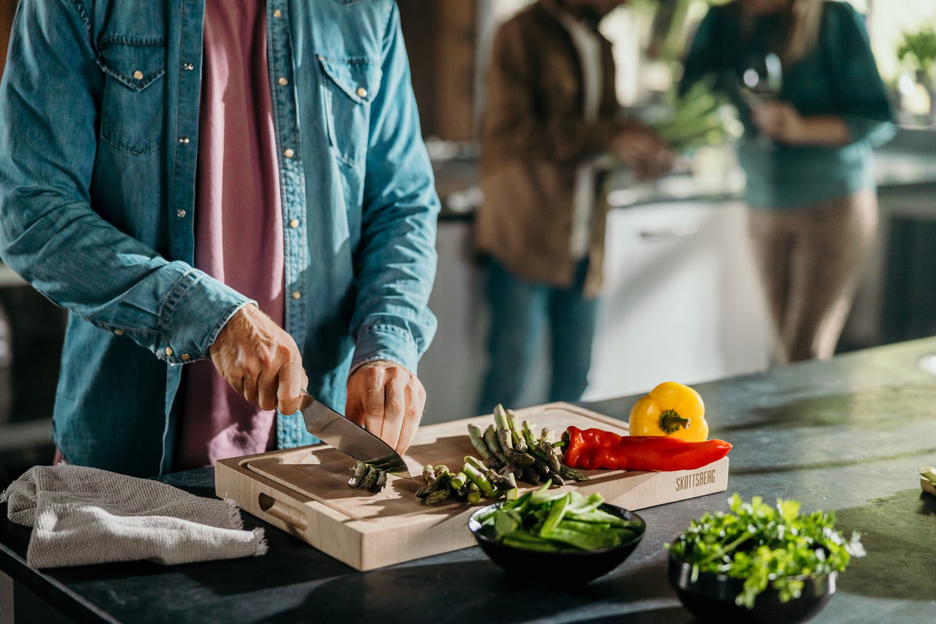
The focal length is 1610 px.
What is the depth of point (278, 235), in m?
1.893
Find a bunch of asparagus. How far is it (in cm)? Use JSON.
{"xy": [520, 450], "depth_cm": 173.1}
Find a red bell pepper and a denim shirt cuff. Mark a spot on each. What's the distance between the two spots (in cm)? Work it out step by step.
Red bell pepper: at (639, 451), depth ≈ 172.2 cm
Denim shirt cuff: at (196, 316), depth ≈ 168.3 cm
Difference across the image ≈ 49.1 cm
Depth difference = 172.2 - 168.3 = 3.9 cm
Distance = sqrt(difference across the image^2 + depth difference^2) = sqrt(49.1^2 + 3.9^2) = 49.3 cm
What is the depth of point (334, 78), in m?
1.922
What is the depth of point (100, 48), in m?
1.791
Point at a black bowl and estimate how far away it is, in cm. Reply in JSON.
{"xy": [556, 560], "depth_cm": 143.8}
